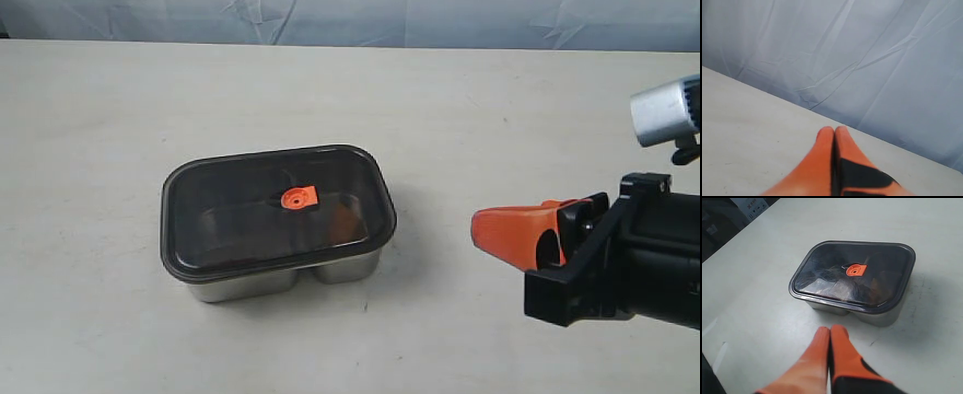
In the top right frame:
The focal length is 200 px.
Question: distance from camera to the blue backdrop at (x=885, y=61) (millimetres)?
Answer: 745

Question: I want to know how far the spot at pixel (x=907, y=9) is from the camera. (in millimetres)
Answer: 680

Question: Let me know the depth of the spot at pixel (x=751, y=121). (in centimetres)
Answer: 49.8

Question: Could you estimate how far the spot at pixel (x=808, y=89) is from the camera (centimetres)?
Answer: 75.8

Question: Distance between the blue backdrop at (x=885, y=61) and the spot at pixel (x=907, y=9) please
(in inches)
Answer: 7.3

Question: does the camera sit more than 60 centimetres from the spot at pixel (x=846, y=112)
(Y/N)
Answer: Y

